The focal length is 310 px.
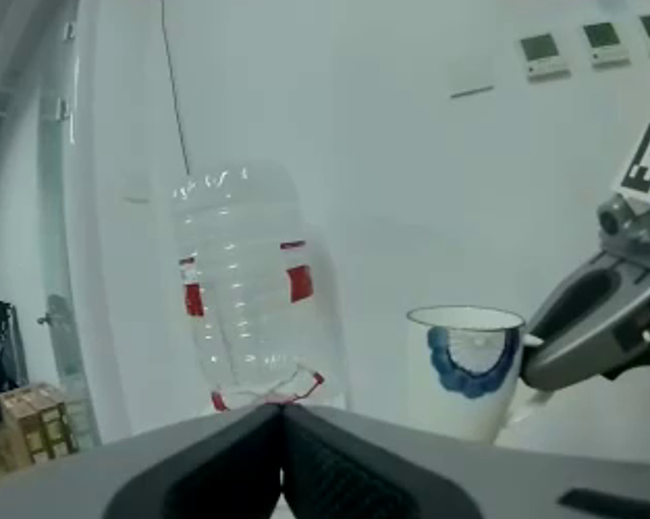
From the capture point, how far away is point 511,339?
17.0 cm

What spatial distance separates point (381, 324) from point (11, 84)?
3.72m

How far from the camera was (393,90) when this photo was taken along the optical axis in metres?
0.63

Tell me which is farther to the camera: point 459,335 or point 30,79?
point 30,79

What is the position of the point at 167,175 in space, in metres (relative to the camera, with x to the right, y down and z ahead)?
(-0.511, -0.280, 0.920)

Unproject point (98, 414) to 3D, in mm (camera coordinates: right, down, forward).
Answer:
(-669, 485, 742)

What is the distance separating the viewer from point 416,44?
0.60 meters

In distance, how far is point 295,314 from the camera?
521mm

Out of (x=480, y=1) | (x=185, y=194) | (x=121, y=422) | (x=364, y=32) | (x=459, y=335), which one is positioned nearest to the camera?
(x=459, y=335)

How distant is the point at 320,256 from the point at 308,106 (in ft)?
1.19

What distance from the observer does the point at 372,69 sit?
64.4cm

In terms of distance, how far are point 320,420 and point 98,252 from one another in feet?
3.19

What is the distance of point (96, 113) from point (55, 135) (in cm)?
20.0

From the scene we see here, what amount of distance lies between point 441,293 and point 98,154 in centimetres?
104.3

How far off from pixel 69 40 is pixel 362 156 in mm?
1125

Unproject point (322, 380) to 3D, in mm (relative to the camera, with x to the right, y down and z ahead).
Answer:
(0, 246, 617)

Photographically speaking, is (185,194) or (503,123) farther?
(503,123)

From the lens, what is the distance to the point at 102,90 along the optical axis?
2.657ft

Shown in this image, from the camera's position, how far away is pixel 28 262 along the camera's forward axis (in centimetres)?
176.5

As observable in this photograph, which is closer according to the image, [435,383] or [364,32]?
[435,383]

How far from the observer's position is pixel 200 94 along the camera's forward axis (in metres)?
0.85

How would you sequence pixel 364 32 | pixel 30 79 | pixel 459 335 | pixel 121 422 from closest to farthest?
1. pixel 459 335
2. pixel 364 32
3. pixel 121 422
4. pixel 30 79

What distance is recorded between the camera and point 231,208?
47.3 centimetres
